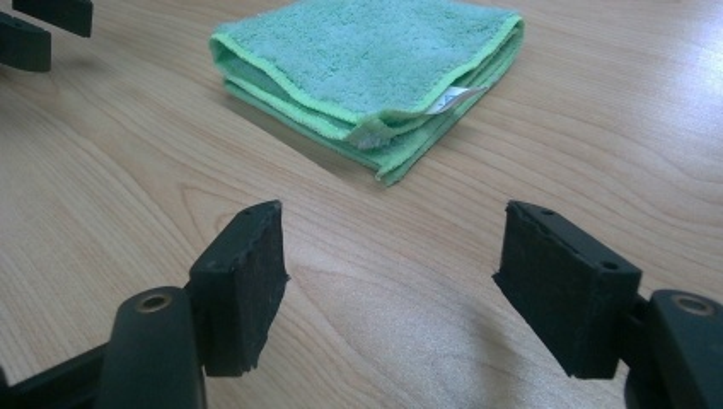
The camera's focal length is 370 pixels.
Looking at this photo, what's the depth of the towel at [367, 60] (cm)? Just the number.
18.4
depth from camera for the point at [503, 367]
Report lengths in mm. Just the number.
108
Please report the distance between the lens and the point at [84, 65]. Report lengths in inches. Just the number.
9.9
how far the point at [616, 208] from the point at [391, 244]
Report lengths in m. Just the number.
0.086
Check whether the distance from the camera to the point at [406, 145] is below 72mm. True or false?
False.
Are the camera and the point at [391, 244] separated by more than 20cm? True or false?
False.
